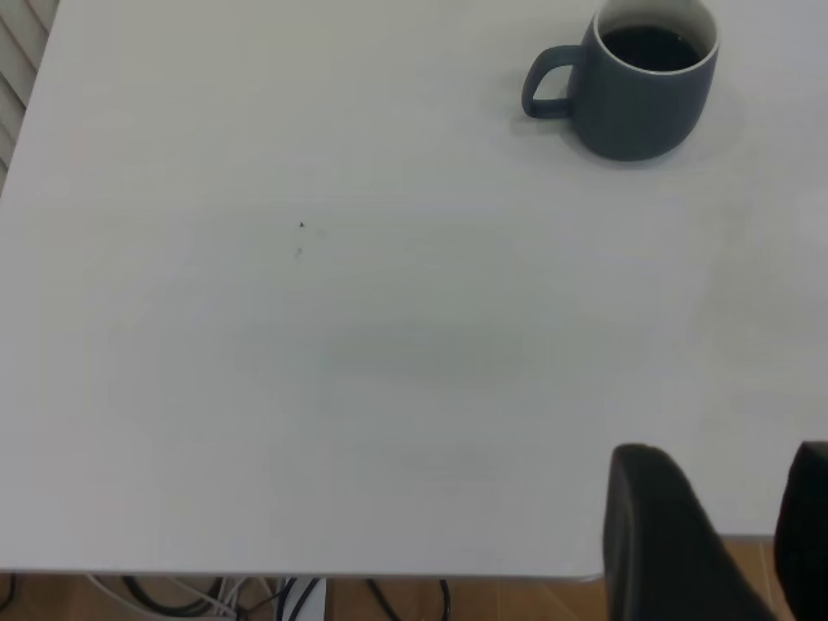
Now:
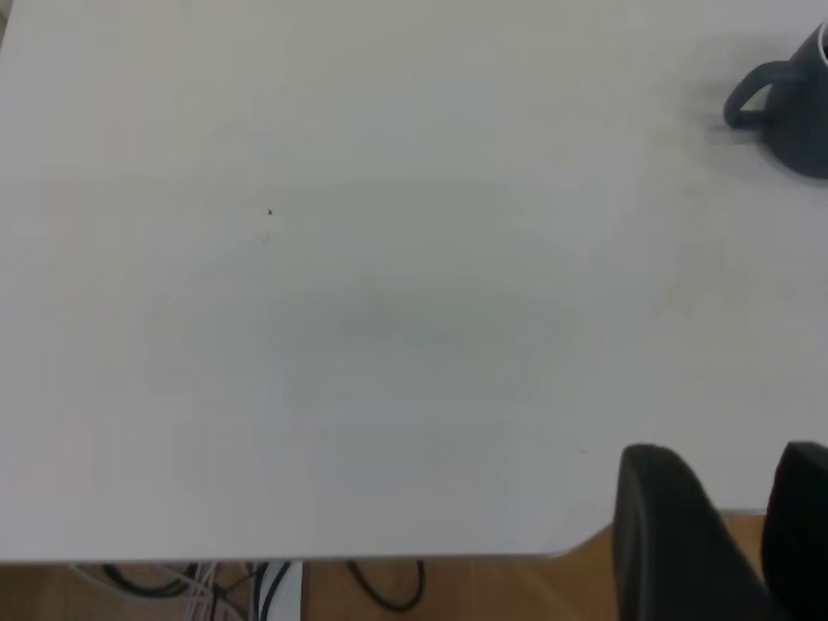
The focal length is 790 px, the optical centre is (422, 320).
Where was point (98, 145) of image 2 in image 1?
[136, 160]
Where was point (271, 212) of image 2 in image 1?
[303, 227]
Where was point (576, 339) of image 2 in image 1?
[610, 361]
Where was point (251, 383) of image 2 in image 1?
[279, 398]
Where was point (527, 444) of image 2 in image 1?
[558, 467]
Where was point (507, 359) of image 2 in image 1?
[539, 379]
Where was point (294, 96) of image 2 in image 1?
[329, 114]
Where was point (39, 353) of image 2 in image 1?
[71, 363]
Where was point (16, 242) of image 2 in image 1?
[52, 253]
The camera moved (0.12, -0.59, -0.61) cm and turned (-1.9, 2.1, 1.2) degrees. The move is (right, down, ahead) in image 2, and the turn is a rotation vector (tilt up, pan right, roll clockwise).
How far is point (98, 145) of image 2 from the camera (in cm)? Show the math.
In image 1: (136, 160)
Lens distortion: small
Without the rotation = (136, 160) rotated by (1.9, -2.1, -1.2) degrees = (97, 137)
Parallax in y = 137 - 145 = -8 px, too small to triangulate
Depth ≈ 58.6 cm
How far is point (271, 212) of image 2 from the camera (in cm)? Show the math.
In image 1: (303, 227)
Lens distortion: small
Without the rotation = (303, 227) rotated by (1.9, -2.1, -1.2) degrees = (270, 203)
Parallax in y = 203 - 212 = -9 px, too small to triangulate
Depth ≈ 56.0 cm
